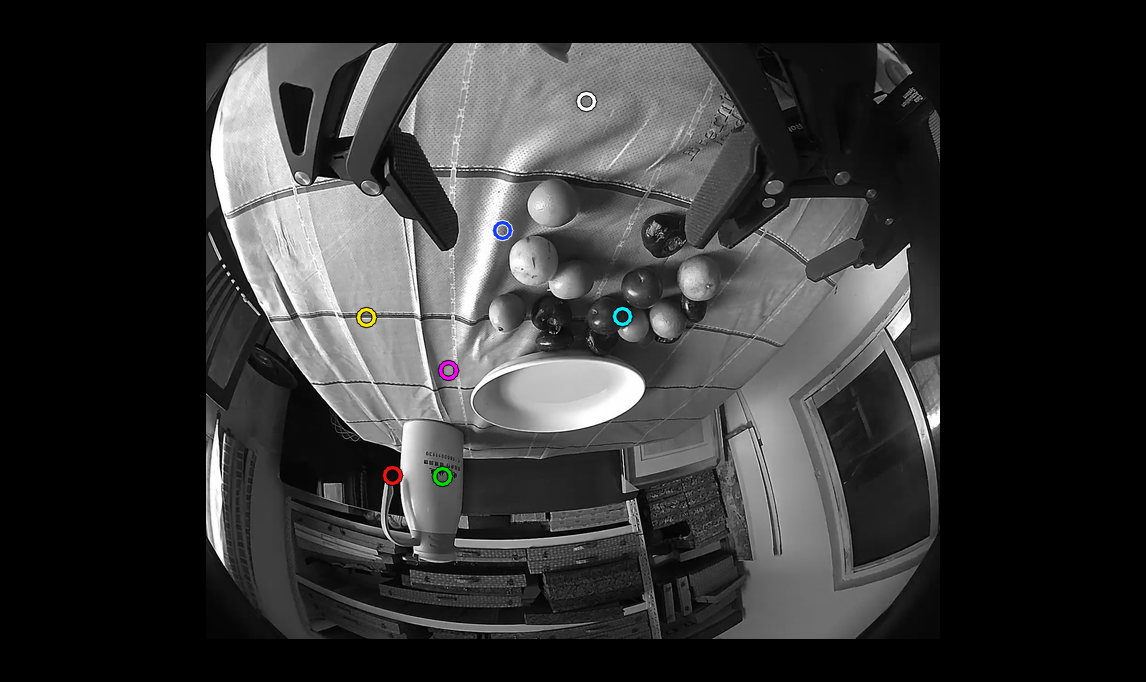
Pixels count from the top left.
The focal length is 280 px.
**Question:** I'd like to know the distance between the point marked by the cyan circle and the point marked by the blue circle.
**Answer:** Approx. 149 mm

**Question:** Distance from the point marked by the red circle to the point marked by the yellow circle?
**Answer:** Approx. 1137 mm

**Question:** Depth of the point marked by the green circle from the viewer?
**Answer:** Approx. 451 mm

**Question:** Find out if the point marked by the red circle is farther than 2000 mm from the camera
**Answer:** No

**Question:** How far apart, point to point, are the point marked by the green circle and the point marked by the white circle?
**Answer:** Approx. 594 mm

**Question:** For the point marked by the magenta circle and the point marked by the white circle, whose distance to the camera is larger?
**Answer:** The point marked by the magenta circle

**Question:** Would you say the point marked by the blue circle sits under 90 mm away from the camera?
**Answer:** No

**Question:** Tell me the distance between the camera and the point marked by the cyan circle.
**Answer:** Approx. 292 mm

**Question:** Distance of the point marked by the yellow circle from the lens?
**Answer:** Approx. 270 mm

